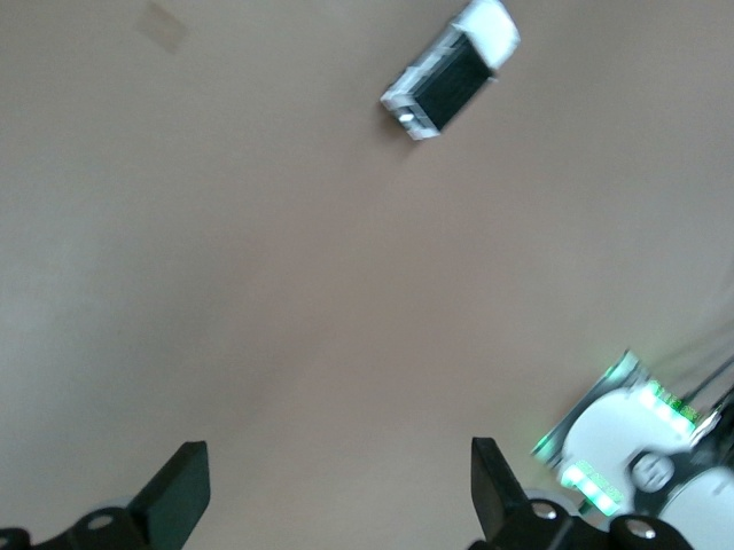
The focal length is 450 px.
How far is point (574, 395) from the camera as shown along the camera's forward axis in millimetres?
606

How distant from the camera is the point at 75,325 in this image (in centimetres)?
37.9

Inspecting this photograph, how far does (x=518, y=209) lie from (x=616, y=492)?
380 millimetres

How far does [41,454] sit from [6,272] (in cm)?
17.9

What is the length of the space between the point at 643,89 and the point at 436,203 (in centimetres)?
26.1

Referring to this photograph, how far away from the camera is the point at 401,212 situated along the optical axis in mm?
434

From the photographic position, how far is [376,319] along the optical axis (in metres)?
0.47

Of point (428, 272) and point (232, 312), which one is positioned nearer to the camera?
point (232, 312)

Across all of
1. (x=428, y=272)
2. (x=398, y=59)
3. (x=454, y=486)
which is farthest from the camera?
(x=454, y=486)

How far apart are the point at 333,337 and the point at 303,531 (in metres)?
0.26

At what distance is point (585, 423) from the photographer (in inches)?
23.96

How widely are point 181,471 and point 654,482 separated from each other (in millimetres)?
582

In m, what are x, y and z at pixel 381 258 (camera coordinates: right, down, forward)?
(0.011, -0.022, 0.445)

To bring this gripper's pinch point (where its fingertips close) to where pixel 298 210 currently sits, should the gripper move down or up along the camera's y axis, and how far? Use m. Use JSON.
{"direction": "up", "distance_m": 0.125}

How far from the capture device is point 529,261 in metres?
0.50

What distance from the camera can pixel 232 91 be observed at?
0.35 m

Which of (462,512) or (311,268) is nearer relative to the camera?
(311,268)

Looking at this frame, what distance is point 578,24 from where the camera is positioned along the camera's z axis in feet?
1.38

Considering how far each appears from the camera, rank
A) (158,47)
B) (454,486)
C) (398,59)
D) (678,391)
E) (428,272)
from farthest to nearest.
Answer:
(678,391)
(454,486)
(428,272)
(398,59)
(158,47)

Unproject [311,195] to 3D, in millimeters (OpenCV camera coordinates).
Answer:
(-53, -76, 402)

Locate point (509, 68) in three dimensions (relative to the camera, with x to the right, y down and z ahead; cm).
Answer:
(13.1, -20.0, 41.6)

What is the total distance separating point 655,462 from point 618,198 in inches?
12.76

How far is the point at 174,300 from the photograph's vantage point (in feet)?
1.30

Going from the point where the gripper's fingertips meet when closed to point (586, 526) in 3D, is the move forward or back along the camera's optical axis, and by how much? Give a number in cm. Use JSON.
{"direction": "back", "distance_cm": 5.8}

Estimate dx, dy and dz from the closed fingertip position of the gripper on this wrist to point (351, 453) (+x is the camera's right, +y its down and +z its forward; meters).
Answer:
(-0.012, 0.141, 0.356)

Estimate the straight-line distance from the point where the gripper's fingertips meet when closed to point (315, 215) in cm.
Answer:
27.7

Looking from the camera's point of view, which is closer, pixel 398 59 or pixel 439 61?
pixel 439 61
